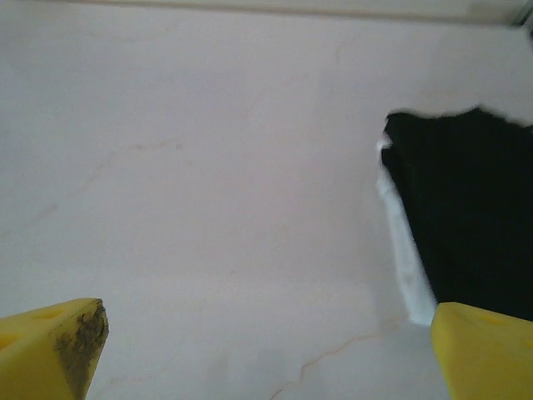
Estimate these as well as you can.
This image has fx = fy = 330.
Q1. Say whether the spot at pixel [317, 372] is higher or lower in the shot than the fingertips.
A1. lower

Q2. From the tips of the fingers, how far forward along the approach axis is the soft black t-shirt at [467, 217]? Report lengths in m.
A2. 0.134 metres

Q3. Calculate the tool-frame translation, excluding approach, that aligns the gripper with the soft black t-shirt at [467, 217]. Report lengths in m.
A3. right 0.142 metres, down 0.043 metres

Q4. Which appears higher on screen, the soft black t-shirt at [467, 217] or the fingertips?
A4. the soft black t-shirt at [467, 217]

